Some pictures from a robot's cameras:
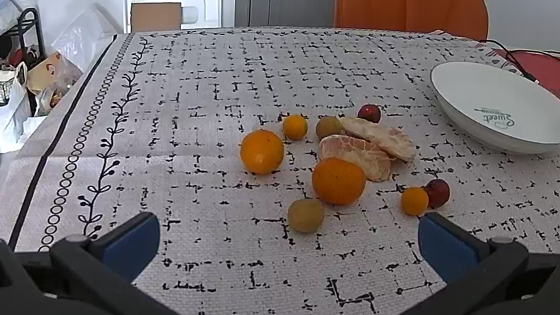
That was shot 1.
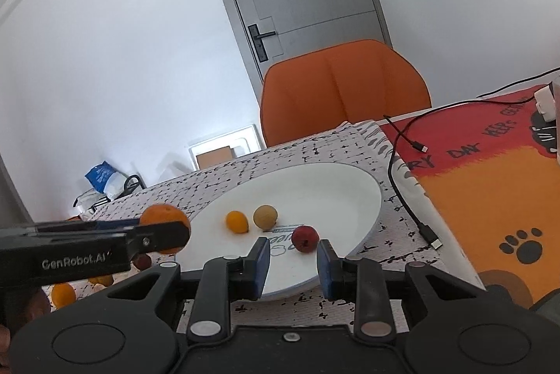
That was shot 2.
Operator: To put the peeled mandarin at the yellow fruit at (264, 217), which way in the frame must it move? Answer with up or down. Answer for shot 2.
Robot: up
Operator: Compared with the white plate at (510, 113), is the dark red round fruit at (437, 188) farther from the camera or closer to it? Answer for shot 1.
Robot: closer
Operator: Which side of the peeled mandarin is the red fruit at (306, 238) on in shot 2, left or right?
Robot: right
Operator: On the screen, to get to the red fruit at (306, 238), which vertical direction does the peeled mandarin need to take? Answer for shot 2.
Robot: up
